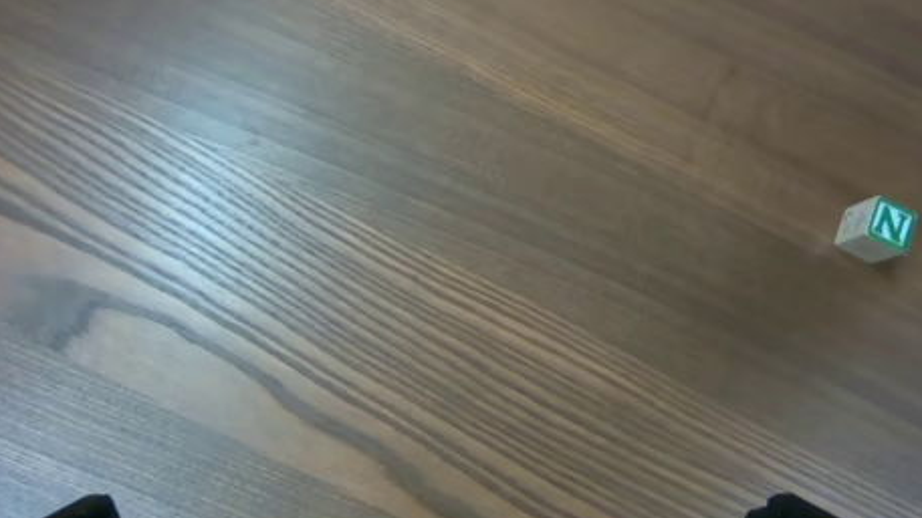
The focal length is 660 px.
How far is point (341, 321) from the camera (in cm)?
39.8
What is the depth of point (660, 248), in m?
0.425
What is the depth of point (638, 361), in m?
0.411
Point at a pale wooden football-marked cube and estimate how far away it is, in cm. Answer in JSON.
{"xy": [876, 228], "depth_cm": 40.9}
